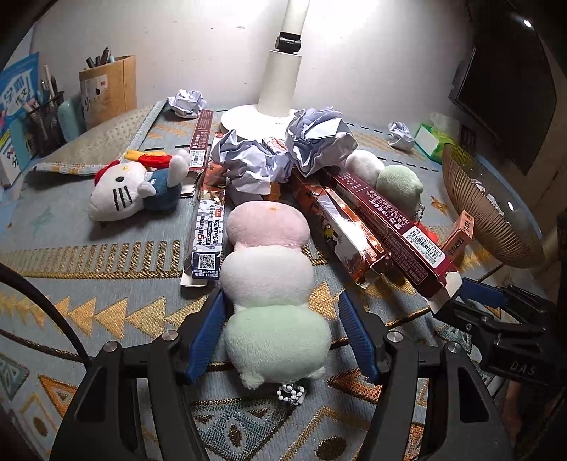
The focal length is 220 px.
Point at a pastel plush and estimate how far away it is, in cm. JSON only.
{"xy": [254, 223], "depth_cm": 12.9}
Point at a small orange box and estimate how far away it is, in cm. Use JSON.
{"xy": [459, 237], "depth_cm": 16.6}
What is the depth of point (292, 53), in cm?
21.9
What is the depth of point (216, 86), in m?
0.285
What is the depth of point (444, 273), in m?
0.103
